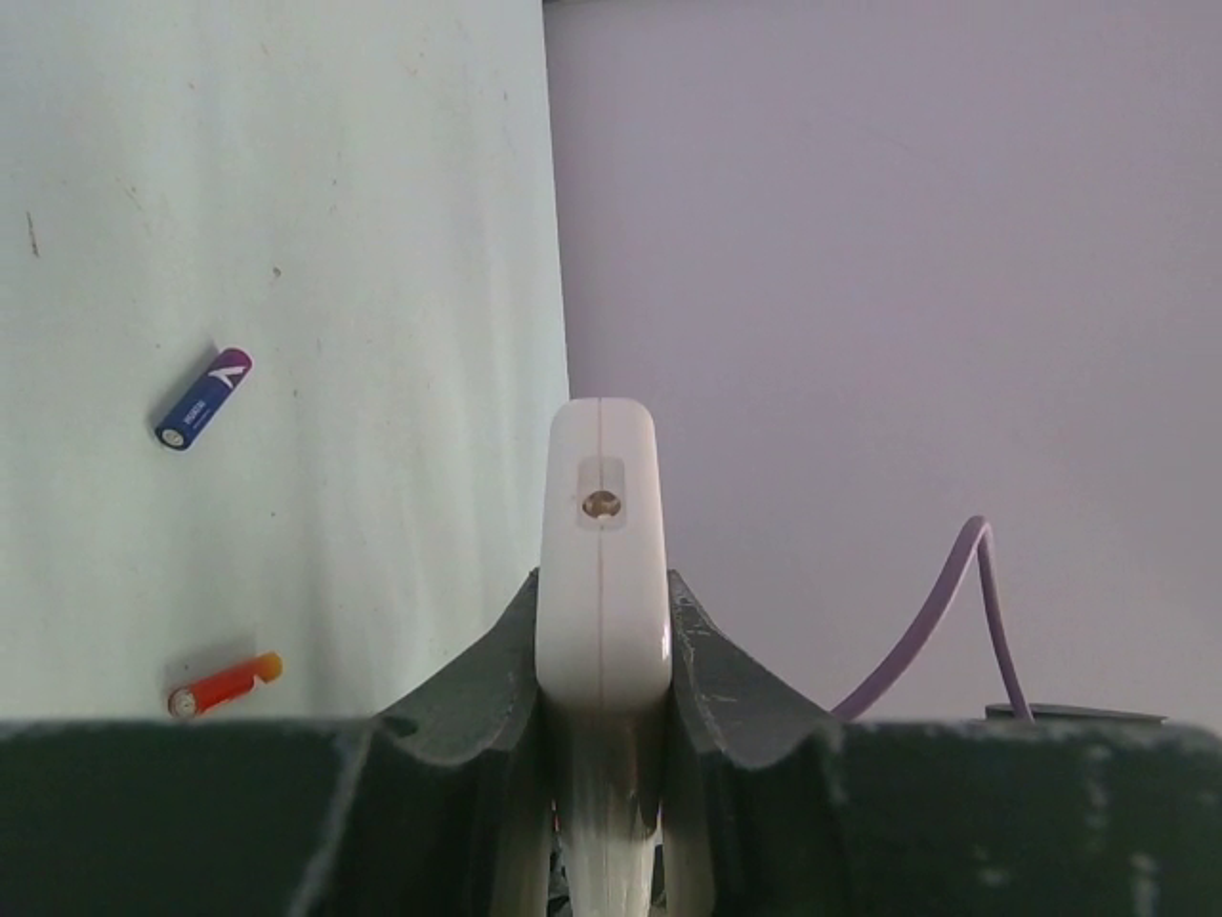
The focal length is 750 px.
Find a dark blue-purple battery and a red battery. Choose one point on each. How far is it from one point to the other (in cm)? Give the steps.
Dark blue-purple battery: pixel (203, 400), depth: about 23.3 cm
Red battery: pixel (222, 684), depth: about 23.3 cm
Difference in the image plane: about 9.0 cm
Depth difference = 23.3 - 23.3 = 0.0 cm
Total distance = sqrt(difference in the image plane^2 + depth difference^2) = sqrt(9.0^2 + 0.0^2) = 9.0 cm
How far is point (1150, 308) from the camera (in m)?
0.75
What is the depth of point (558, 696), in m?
0.09
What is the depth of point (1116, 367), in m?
0.76
